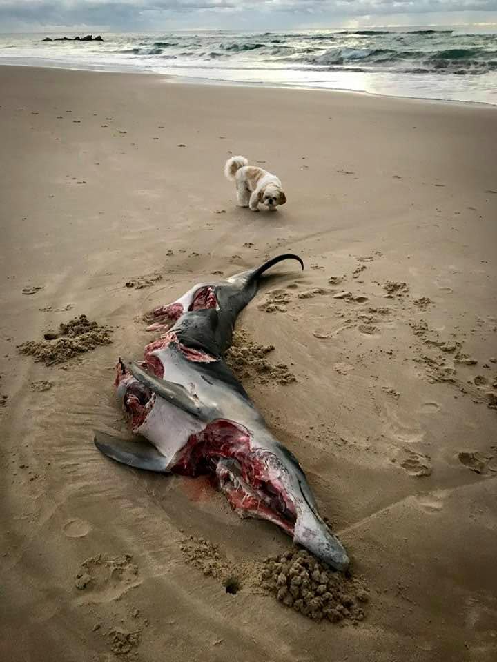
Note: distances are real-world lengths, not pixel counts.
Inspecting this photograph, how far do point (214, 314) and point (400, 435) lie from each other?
1488 millimetres

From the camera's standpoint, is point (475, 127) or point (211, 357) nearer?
point (211, 357)

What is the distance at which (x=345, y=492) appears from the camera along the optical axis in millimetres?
2553

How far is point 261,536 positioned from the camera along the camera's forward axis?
7.49ft

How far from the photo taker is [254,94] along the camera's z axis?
1320 cm

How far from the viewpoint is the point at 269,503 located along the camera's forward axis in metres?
2.33

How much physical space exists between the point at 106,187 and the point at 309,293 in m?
3.56

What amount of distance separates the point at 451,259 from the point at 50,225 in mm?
4112

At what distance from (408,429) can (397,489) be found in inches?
19.0

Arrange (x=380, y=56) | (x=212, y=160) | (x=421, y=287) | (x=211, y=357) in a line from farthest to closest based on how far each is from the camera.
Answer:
(x=380, y=56) > (x=212, y=160) > (x=421, y=287) > (x=211, y=357)

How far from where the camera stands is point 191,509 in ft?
7.89

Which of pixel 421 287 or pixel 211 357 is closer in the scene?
pixel 211 357

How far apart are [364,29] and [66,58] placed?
32.0 meters

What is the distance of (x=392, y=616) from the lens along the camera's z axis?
6.63 feet

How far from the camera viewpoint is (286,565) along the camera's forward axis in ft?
6.89

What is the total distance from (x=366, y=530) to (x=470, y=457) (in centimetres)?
81

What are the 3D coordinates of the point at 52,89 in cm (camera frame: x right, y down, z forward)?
(-499, -614, 1289)

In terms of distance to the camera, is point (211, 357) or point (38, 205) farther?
point (38, 205)

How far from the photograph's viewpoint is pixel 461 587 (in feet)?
7.01

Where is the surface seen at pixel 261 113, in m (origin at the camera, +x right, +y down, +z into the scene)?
(0.29, -4.67, 10.88)

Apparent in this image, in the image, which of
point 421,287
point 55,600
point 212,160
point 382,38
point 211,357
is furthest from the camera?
point 382,38

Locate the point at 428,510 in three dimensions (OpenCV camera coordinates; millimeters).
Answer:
(879, 879, 2479)

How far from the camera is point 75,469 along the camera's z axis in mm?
2598
